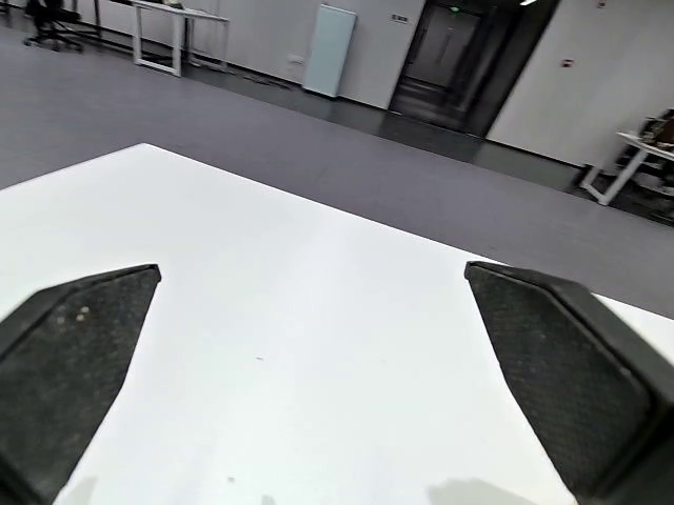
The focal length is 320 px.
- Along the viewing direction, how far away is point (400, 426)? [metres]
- 0.218 metres.
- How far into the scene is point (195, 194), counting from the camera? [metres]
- 0.409 metres.
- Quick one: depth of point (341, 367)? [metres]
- 0.246 metres.
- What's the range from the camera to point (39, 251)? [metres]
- 0.264 metres.
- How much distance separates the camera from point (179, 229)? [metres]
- 0.339 metres.
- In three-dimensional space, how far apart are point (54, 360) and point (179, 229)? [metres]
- 0.304 metres.
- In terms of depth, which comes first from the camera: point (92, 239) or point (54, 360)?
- Point (54, 360).
